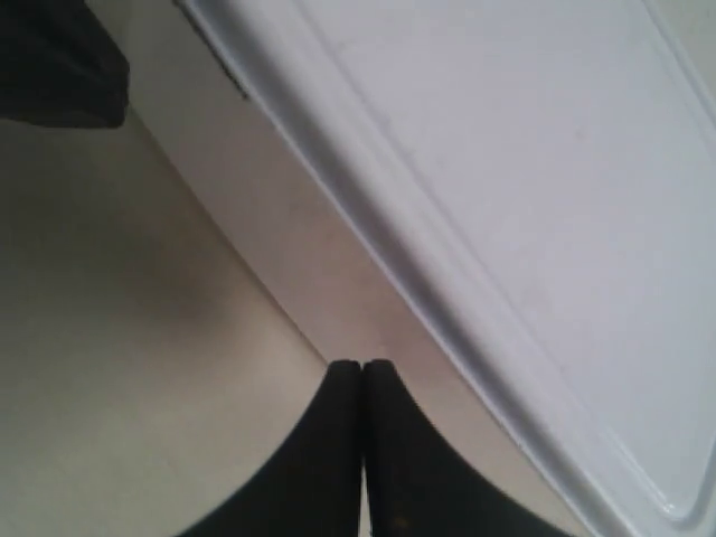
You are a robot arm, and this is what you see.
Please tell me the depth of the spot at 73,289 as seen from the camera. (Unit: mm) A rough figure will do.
137 mm
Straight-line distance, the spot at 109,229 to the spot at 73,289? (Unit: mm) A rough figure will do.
18 mm
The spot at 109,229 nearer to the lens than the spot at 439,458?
no
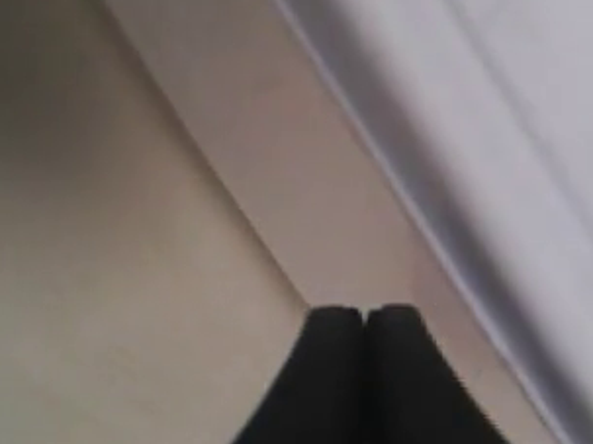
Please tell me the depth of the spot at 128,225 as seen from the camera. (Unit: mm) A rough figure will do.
161 mm
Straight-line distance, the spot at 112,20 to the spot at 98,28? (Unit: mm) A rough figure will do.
3 mm
